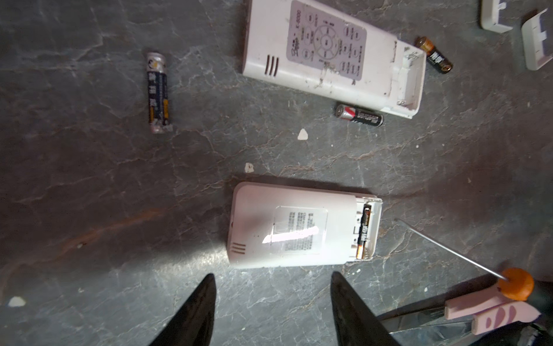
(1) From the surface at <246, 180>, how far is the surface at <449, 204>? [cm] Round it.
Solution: Looks like 23 centimeters.
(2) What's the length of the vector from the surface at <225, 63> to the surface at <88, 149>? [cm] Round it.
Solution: Estimated: 9 centimeters.
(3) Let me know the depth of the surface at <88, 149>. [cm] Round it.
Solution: It's about 11 centimeters away.
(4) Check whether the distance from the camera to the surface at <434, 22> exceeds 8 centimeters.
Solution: yes
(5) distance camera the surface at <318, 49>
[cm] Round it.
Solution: The depth is 13 centimeters.
